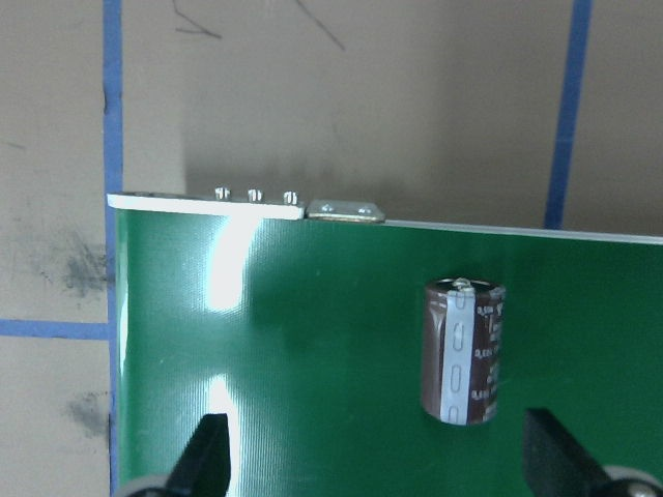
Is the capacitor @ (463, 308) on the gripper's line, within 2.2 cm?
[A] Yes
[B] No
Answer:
[B] No
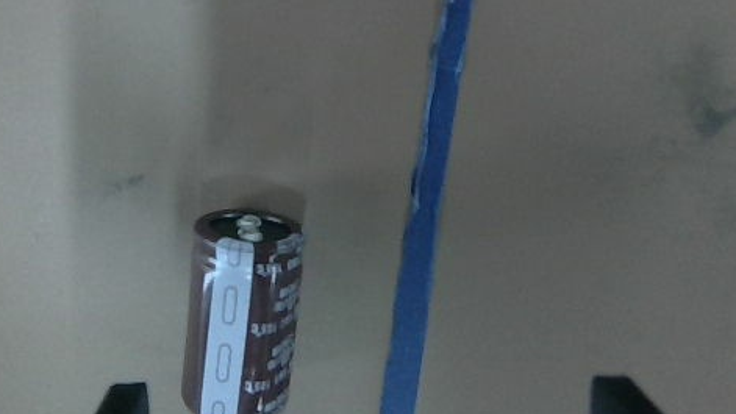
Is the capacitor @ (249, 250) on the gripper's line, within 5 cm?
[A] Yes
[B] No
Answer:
[A] Yes
